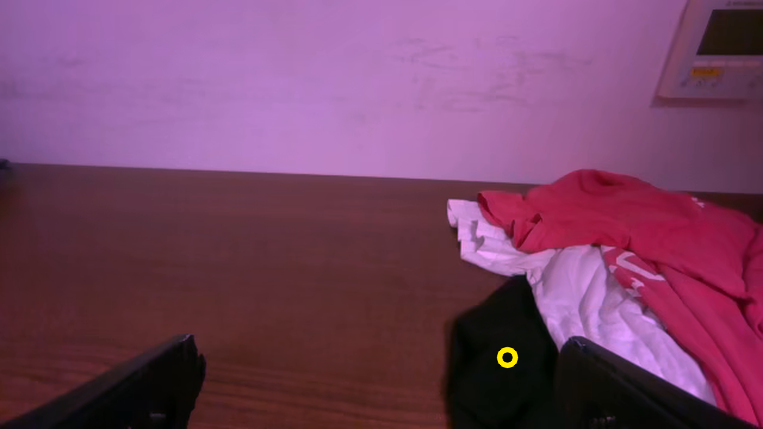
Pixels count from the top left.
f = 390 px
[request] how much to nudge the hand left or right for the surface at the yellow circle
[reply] About 9.3 centimeters right.
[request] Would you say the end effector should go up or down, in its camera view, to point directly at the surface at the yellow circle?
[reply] Direction: down.
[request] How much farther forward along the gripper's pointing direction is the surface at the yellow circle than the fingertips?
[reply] 14.1 centimeters forward.
